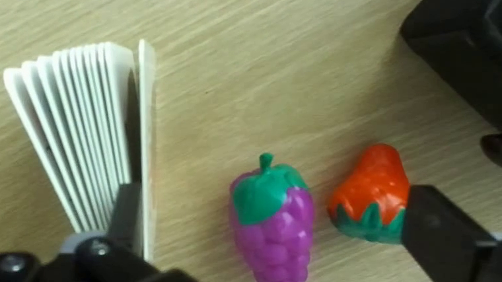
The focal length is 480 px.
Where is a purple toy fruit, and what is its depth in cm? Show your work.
Location: (273, 211)
Opposite edges: (232, 228), (312, 228)
Size in pixels = 312 - 232 = 80 px
Real size ≈ 3.8 cm
Depth = focal length * real size / size in pixels = 480 * 3.8 / 80 = 22.8 cm
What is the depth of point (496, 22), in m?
0.25
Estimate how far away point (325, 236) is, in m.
0.28
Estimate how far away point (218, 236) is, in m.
0.28
